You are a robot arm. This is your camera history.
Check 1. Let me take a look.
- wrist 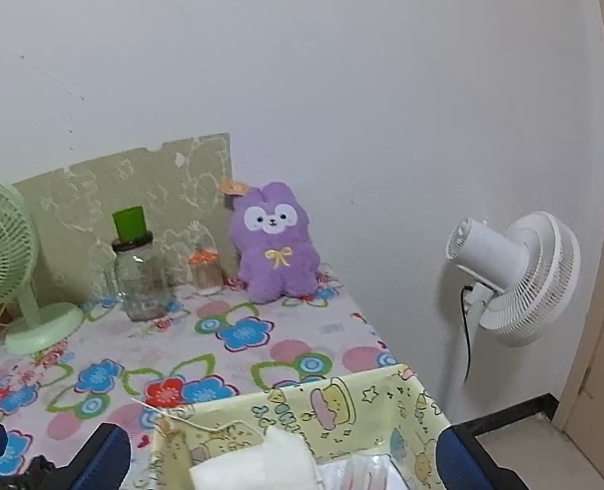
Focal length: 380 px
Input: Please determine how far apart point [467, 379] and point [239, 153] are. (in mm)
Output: approximately 872 millimeters
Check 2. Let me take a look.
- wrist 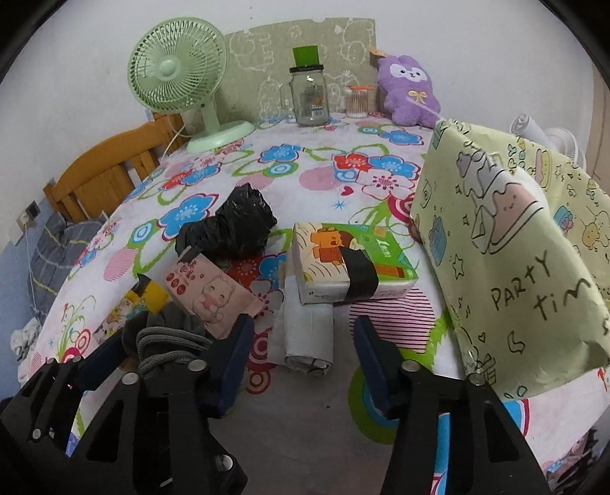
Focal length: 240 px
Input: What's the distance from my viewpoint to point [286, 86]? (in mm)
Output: approximately 488 millimeters
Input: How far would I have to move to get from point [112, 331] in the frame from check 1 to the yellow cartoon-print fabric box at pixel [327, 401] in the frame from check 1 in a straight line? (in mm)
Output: approximately 458 millimeters
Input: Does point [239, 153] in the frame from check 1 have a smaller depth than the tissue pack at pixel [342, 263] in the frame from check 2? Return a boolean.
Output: false
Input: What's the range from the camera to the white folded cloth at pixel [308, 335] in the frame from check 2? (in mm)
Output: approximately 121 millimeters
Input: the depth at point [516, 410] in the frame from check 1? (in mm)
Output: approximately 1127 millimeters
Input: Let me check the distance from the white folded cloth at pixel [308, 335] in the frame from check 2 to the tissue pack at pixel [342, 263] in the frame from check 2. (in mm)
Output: approximately 44 millimeters
